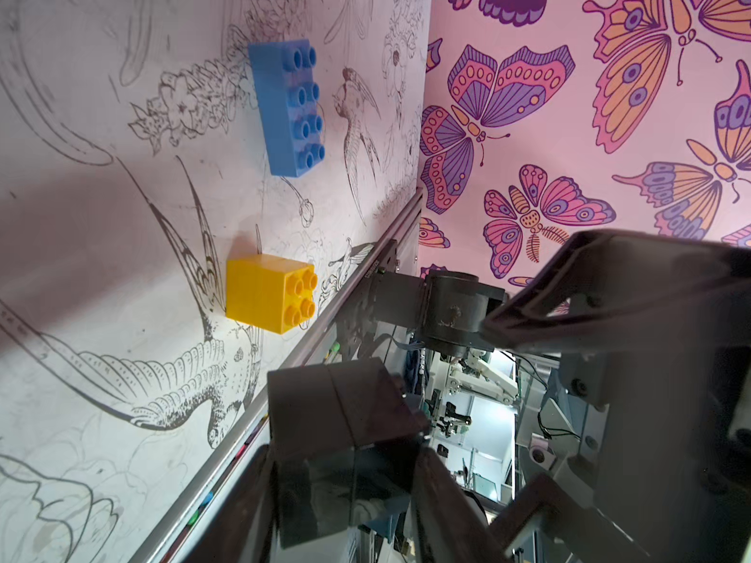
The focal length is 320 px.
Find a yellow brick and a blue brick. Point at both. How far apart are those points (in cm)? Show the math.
Yellow brick: at (271, 284), depth ≈ 17.0 cm
Blue brick: at (283, 63), depth ≈ 16.4 cm
Gap in the image plane ≈ 10.6 cm
Depth gap = 17.0 - 16.4 = 0.6 cm
Total distance = sqrt(gap in the image plane^2 + depth gap^2) = sqrt(10.6^2 + 0.6^2) = 10.6 cm
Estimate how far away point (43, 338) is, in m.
0.11
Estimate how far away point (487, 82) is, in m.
0.48
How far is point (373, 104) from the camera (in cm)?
32.5
